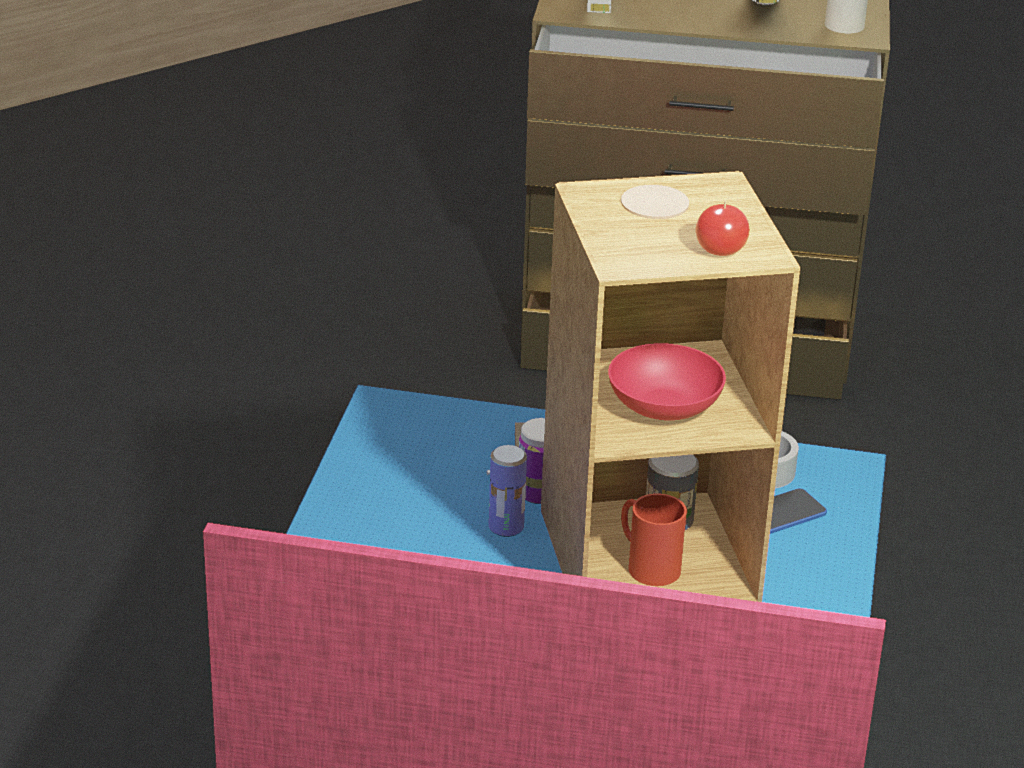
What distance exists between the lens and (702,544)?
3279 millimetres

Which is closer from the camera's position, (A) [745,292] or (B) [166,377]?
(A) [745,292]

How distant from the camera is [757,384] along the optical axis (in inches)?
121.30

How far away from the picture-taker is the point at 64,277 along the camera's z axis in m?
5.532

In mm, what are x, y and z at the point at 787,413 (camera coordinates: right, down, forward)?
(634, 68, 5102)

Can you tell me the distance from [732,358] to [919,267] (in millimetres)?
2627

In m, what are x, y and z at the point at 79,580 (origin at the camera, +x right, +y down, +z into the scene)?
(-0.878, 0.399, 4.498)

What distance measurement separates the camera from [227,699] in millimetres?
3031

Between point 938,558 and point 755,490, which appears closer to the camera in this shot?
point 755,490

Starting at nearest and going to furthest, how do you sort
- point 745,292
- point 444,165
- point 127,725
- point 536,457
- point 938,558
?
point 745,292, point 536,457, point 127,725, point 938,558, point 444,165

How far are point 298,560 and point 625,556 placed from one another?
22.75 inches

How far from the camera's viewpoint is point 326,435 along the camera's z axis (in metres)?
4.970

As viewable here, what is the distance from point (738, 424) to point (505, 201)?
2.959 meters

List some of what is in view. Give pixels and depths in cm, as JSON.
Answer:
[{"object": "can", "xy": [507, 490], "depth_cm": 324.2}, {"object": "bowl", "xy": [666, 380], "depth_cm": 313.0}]

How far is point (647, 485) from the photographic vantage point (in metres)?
3.285

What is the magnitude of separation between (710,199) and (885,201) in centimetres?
308.2

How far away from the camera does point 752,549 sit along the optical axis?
3170 millimetres

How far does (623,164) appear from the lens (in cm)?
485.2
